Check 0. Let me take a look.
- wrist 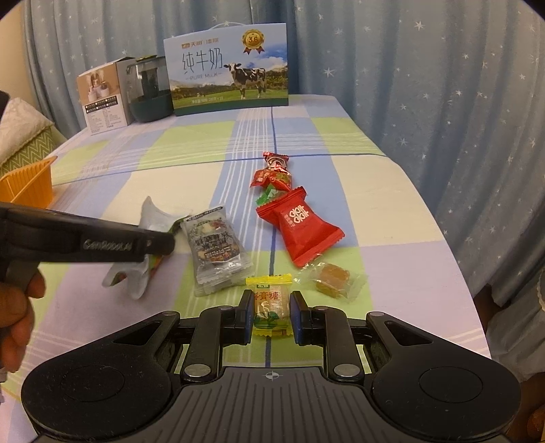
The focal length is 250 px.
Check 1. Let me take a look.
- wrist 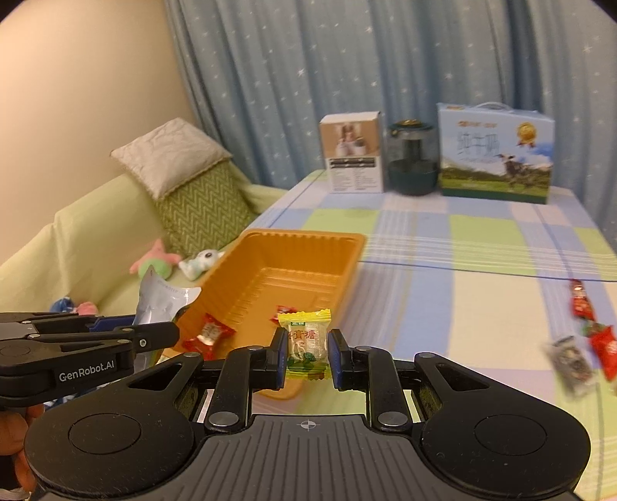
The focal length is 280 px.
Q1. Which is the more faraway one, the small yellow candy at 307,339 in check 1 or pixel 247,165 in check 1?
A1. Pixel 247,165 in check 1

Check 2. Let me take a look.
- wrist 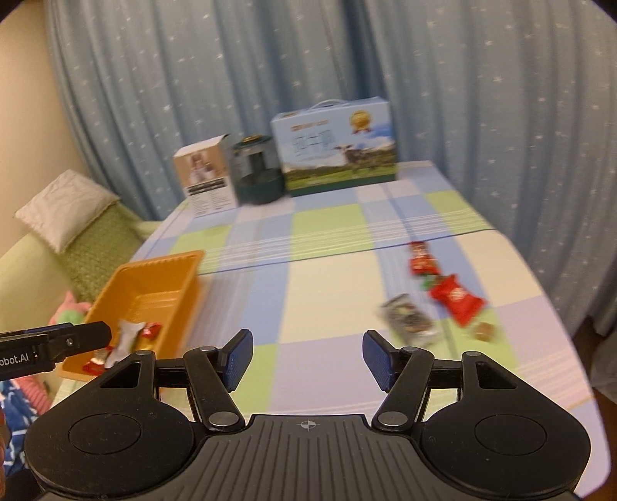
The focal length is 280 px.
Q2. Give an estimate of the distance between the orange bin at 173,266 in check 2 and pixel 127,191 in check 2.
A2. 122 centimetres

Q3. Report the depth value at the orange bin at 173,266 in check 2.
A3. 48 centimetres

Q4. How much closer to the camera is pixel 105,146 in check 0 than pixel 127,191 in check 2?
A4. 89 centimetres

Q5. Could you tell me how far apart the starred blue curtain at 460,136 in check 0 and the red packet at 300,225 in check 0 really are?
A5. 80 centimetres

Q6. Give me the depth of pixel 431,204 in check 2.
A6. 56 centimetres

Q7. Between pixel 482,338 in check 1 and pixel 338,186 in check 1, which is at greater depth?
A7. Pixel 338,186 in check 1

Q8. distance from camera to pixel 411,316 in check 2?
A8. 34 centimetres

